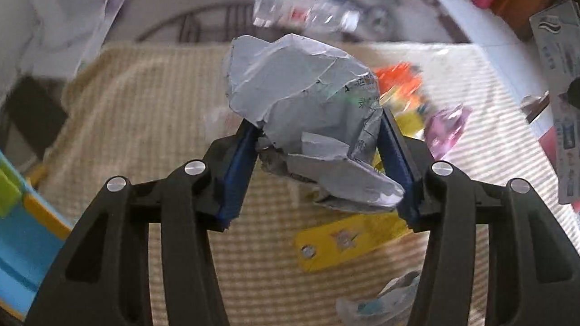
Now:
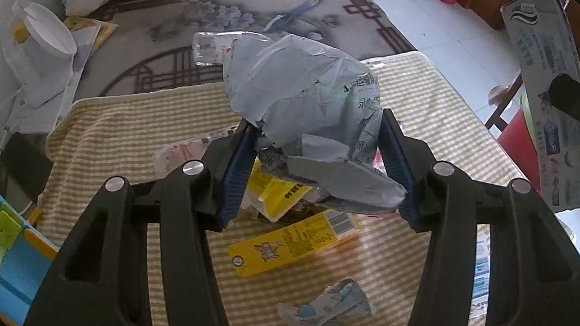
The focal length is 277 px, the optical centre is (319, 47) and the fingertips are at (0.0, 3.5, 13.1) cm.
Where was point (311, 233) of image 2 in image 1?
[393, 220]
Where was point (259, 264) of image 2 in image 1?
[332, 256]
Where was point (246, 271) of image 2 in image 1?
[316, 264]
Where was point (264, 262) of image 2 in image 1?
[338, 253]
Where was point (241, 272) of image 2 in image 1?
[310, 265]
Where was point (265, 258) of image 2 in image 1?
[340, 248]
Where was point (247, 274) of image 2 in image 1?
[317, 268]
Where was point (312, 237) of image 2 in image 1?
[394, 225]
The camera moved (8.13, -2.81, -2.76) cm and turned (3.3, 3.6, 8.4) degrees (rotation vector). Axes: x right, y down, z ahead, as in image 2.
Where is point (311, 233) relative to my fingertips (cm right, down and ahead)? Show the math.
Same point in image 1: (393, 220)
Lens distortion: too large to triangulate
Depth by eye ≈ 22.4 cm
Right of the camera ≈ -0.7 cm
Down from the camera ≈ 17.9 cm
Offset = (right, down, depth) − fingertips = (-0.7, 17.9, 22.4) − (0.0, 3.5, 13.1) = (-0.7, 14.4, 9.3) cm
Between the fingers? no
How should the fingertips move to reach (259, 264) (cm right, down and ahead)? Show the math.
Same point in image 1: (332, 256)
Lens distortion: too large to triangulate
Depth by eye ≈ 19.4 cm
Right of the camera ≈ -5.6 cm
Down from the camera ≈ 20.2 cm
Offset = (right, down, depth) − fingertips = (-5.6, 20.2, 19.4) − (0.0, 3.5, 13.1) = (-5.6, 16.7, 6.3) cm
Between the fingers? no
